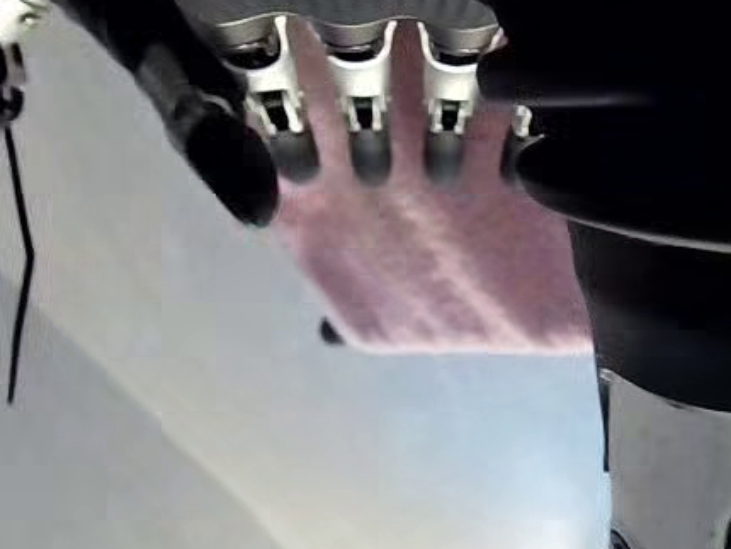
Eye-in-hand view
The distance from the camera to the point at column 582, row 215 is 59 millimeters.
In this image, the depth of the point at column 385, row 165 is roughly 177 millimeters.
The distance between the lens and the point at column 209, row 322 is 474 millimeters.
A straight line from the point at column 209, row 322 to the point at column 536, row 221 would be 370 millimeters long.
